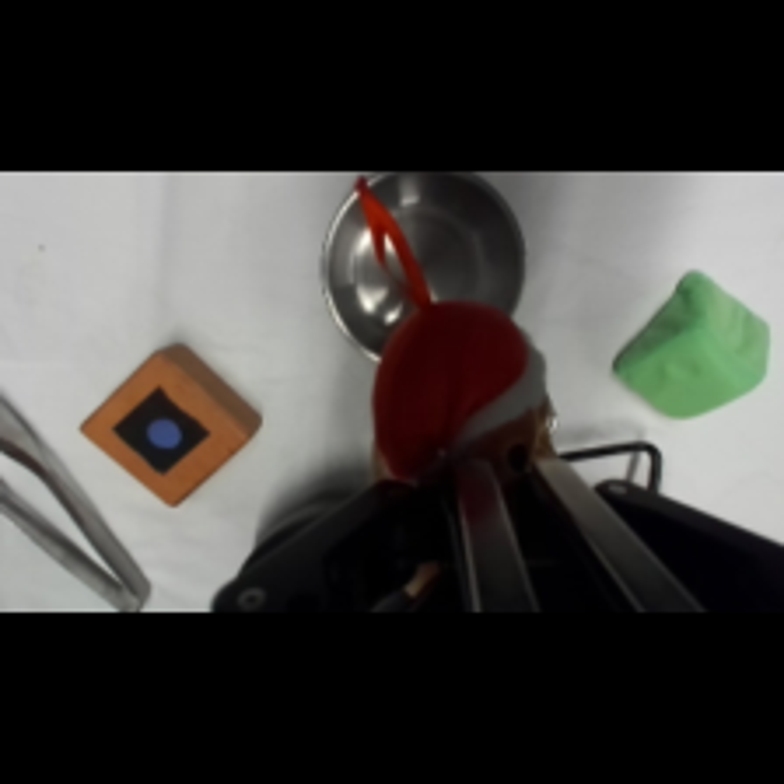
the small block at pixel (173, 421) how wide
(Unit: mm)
94 millimeters wide.
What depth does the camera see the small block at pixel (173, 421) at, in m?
0.305 meters.
